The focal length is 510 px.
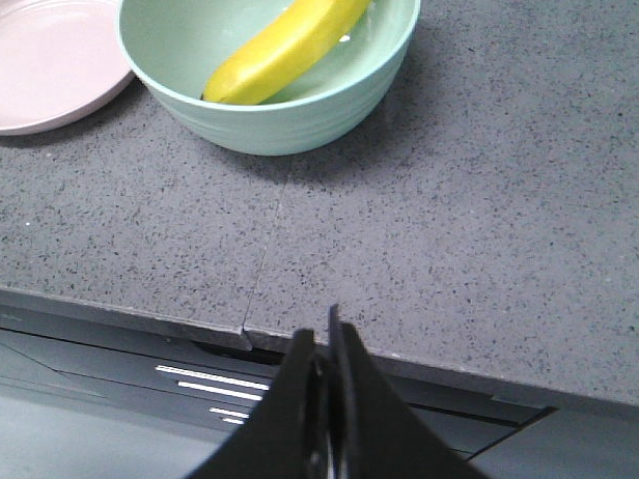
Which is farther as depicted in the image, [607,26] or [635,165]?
[607,26]

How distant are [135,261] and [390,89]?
0.767 feet

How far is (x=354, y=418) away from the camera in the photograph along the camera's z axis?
0.077m

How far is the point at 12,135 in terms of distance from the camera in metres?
0.389

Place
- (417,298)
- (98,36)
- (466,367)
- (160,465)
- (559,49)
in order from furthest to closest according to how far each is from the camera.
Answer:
(160,465) → (98,36) → (559,49) → (417,298) → (466,367)

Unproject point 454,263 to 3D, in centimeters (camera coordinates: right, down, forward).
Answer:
(8.8, 1.6, 33.2)

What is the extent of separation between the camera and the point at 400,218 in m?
0.350

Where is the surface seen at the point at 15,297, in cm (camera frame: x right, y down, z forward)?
(-20.6, 3.9, 34.8)

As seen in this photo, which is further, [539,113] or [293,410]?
[539,113]

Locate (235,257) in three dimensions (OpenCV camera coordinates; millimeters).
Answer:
(-56, 12, 344)

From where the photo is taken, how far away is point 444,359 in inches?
11.95

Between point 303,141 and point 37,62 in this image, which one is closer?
point 303,141

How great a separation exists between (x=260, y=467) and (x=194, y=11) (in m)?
0.388

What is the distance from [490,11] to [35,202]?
39.9cm

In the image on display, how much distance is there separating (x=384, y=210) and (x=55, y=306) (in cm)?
23.2

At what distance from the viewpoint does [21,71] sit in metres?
0.436

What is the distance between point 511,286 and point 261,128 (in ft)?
0.598

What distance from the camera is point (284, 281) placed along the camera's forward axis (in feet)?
1.096

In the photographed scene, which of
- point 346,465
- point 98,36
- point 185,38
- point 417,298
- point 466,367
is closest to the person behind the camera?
point 346,465

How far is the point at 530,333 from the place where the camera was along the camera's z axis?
308 mm

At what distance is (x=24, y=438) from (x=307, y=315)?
1.086 meters

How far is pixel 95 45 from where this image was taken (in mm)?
444

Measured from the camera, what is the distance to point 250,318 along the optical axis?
1.060 ft
